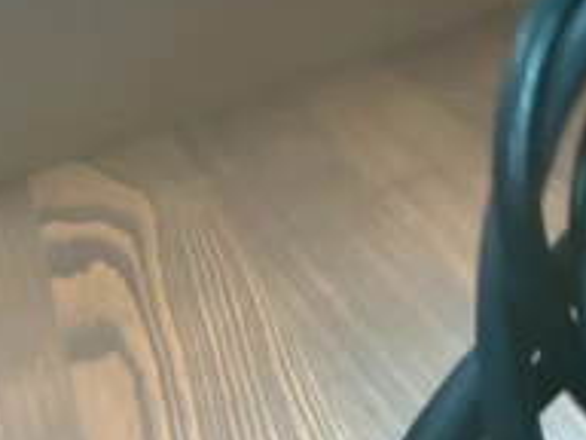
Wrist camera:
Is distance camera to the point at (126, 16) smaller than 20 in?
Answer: Nope
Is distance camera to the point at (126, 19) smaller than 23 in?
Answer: Nope
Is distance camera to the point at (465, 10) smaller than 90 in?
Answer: Yep
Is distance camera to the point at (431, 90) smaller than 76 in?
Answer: Yep
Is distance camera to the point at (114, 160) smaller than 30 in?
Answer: Nope
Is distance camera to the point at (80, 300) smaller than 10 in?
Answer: Nope
